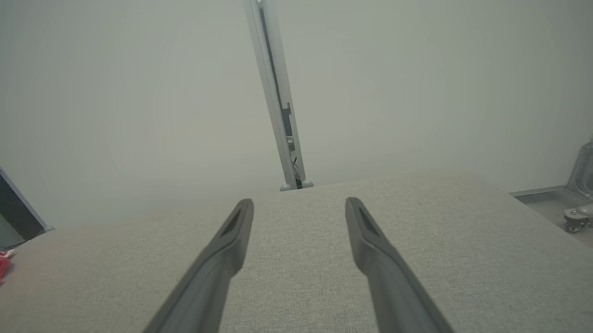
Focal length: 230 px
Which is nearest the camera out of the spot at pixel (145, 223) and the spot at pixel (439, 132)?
The spot at pixel (145, 223) is nearer.
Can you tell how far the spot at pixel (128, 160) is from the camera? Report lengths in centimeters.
Maybe 74.5 centimetres.
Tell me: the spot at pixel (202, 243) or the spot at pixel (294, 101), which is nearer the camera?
That would be the spot at pixel (202, 243).
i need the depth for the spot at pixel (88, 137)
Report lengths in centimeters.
Maybe 70.6 centimetres.
